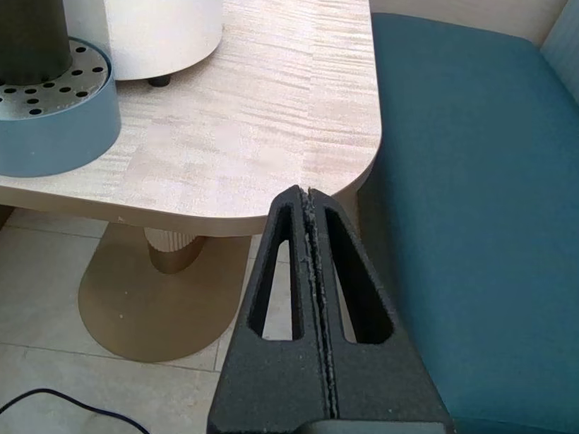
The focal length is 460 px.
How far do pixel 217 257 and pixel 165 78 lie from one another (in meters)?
0.801

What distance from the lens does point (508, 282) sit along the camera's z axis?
0.721 m

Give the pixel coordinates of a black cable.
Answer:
(44, 391)

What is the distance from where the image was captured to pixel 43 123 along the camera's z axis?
11.40 inches

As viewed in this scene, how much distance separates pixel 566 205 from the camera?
0.868 meters

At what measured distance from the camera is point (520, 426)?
1.927 feet

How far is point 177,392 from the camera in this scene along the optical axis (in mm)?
943

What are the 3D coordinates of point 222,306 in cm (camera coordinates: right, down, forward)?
(-16.4, 21.5, 108.4)

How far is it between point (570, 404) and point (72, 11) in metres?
0.713

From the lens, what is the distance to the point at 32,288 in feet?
3.428

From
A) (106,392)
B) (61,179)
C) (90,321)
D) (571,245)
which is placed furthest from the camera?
(90,321)

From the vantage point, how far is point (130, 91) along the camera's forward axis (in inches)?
15.80

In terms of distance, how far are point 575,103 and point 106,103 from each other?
117.5cm

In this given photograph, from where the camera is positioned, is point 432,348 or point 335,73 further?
point 432,348

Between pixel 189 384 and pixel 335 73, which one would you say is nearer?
pixel 335 73

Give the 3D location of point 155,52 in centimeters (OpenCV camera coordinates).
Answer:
(-11.5, -14.1, 38.4)

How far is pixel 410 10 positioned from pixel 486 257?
3.047 feet

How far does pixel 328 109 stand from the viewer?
0.427m
